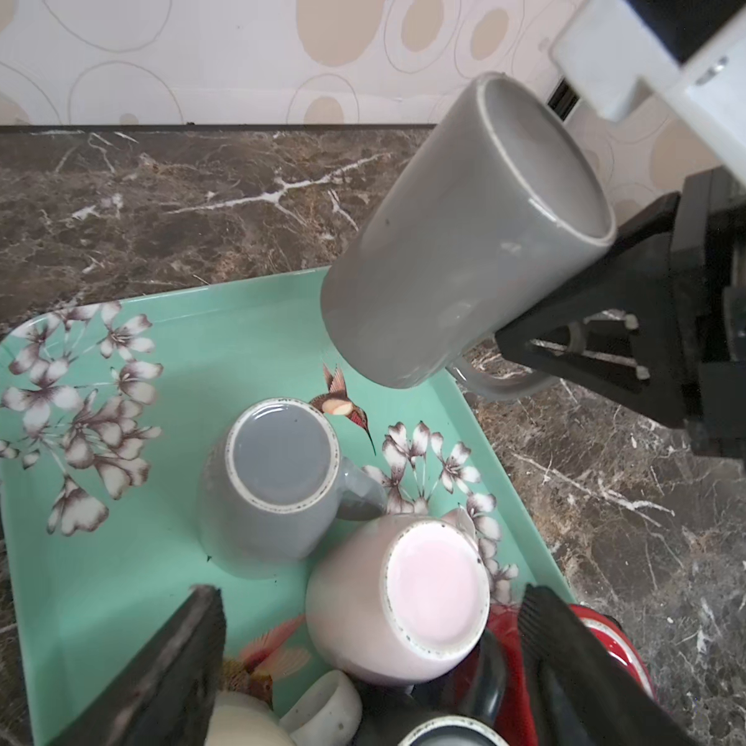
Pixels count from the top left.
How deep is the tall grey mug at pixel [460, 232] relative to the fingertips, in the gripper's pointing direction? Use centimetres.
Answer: 9cm from the fingertips.
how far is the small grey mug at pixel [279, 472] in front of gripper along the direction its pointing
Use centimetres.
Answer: Roughly 9cm.
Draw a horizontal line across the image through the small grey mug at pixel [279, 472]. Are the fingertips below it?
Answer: Yes.
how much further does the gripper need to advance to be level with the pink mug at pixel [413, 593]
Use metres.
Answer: About 0.06m.
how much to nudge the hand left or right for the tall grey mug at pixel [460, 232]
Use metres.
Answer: 0.03m right, more or less.
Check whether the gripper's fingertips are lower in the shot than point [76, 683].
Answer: No.
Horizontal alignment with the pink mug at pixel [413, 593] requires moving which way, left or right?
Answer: Looks like right.
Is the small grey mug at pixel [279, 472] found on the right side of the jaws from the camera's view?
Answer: no
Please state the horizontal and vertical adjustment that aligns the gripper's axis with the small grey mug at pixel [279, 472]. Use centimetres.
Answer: It's 4cm left and 3cm down in the gripper's frame.
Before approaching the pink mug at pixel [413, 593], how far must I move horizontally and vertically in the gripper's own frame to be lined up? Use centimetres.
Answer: To center the pink mug at pixel [413, 593] on the tool axis, the gripper moves 2cm right and 7cm down.
